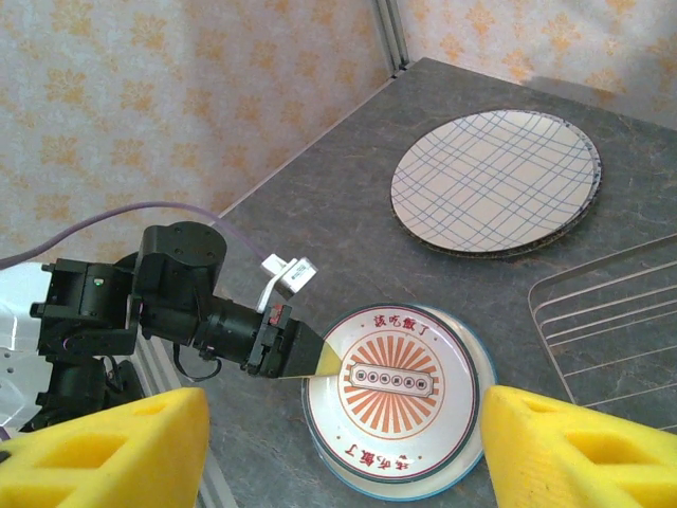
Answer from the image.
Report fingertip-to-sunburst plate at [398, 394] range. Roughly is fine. 368 mm
